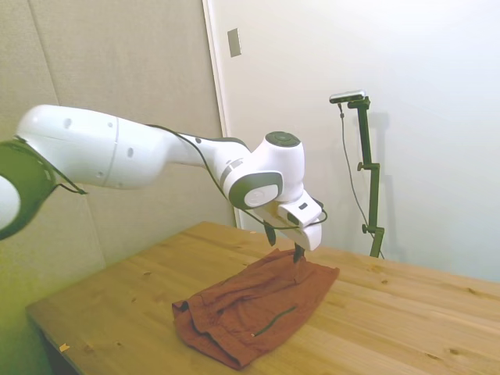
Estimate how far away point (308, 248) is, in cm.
67.4
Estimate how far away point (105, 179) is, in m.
0.44
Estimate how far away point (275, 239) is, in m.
0.82
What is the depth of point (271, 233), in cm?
79.2
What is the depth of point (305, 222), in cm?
62.4
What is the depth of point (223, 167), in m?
0.60
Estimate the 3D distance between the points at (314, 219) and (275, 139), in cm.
19.1
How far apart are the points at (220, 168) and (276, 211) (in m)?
0.15
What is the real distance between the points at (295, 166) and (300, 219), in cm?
11.4
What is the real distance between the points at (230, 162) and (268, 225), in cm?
24.8
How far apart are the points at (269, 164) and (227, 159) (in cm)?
8.8
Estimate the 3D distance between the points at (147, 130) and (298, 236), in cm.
39.7
